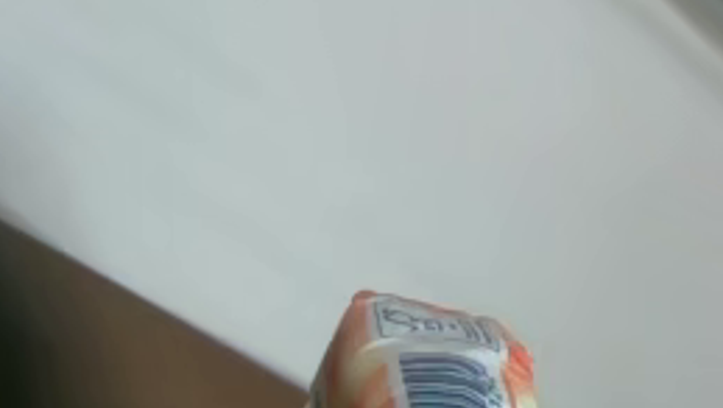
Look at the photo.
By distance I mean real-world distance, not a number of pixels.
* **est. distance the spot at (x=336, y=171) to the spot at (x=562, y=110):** 13.7cm
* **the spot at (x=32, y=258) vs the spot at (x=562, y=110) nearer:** the spot at (x=562, y=110)
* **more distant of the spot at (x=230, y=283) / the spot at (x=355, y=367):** the spot at (x=230, y=283)
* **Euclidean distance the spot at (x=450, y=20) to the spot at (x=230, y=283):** 24.0cm
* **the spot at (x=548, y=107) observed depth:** 49.5cm
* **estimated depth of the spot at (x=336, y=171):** 54.5cm
